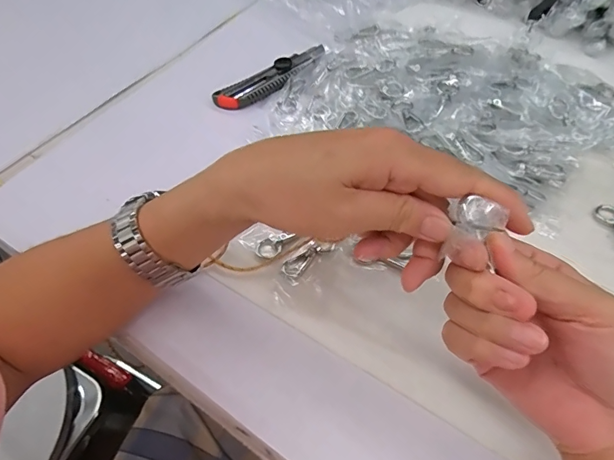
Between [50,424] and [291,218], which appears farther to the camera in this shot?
[50,424]

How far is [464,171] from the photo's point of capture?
229 mm

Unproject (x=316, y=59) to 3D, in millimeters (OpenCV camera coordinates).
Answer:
(12, -209, 514)

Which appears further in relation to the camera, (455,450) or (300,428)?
(300,428)

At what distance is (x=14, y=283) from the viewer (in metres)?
0.288

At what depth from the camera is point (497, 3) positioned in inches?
22.19

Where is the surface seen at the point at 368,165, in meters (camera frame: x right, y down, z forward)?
(0.033, -0.034, 0.223)

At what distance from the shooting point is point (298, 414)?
315 millimetres

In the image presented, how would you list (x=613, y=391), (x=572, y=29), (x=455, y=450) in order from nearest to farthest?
(x=613, y=391) → (x=455, y=450) → (x=572, y=29)

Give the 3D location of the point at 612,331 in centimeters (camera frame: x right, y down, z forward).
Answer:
(14.8, 5.0, 20.4)

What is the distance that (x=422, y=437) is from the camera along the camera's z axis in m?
0.298

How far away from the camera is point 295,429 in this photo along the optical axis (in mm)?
315

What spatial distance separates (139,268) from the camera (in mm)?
278

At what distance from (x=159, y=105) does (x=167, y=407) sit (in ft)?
1.187

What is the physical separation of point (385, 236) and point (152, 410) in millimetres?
381

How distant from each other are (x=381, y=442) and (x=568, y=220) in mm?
253

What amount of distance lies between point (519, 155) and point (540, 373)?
221 mm

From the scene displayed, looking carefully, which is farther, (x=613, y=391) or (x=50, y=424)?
(x=50, y=424)

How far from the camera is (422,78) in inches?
17.51

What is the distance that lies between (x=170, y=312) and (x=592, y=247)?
36.1cm

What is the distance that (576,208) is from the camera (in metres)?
0.382

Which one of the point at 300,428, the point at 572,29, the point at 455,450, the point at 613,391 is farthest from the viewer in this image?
the point at 572,29

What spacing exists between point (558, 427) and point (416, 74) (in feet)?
1.161
